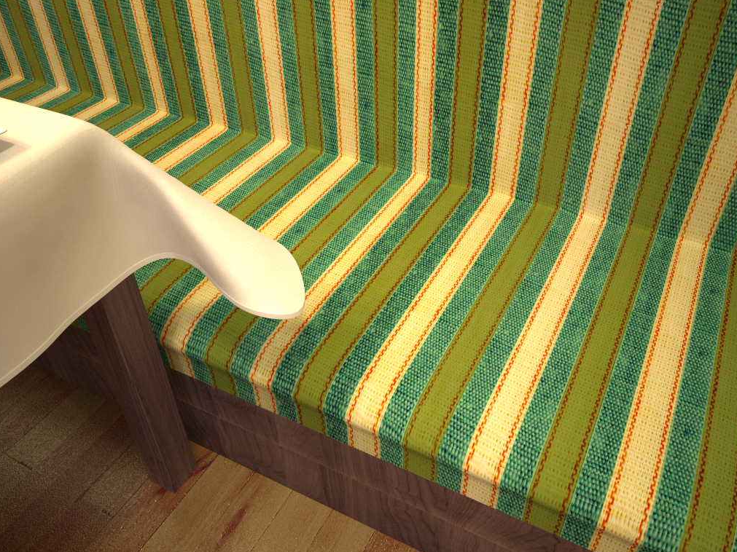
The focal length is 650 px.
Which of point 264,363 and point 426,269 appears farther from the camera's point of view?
point 426,269

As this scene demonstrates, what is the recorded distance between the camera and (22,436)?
136 centimetres

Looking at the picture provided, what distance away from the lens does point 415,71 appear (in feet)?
4.32

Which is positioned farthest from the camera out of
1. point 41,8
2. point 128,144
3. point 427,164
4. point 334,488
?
point 41,8

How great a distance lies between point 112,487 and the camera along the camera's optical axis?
49.7 inches

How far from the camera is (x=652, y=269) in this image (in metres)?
1.19

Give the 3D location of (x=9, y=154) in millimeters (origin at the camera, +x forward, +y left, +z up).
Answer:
(743, 412, 140)

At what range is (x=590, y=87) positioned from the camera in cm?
117

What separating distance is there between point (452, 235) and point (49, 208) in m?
0.75

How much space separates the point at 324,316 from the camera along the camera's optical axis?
1.12 m

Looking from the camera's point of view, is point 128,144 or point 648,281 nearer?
point 648,281

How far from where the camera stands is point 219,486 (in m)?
1.26

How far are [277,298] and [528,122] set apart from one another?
0.65 m

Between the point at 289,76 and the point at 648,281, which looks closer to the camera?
the point at 648,281

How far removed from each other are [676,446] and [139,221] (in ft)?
2.68

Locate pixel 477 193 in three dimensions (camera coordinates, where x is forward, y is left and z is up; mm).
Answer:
(1405, -236, 180)

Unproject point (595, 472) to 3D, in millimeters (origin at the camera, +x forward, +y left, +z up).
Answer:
(879, -309, -267)

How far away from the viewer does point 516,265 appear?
3.97 ft

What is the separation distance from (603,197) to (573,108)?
0.64 ft

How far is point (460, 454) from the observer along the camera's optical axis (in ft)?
3.05

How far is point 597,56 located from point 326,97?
596mm

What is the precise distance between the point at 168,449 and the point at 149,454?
0.14 feet

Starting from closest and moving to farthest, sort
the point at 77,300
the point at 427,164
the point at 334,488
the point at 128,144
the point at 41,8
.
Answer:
the point at 77,300
the point at 334,488
the point at 427,164
the point at 128,144
the point at 41,8
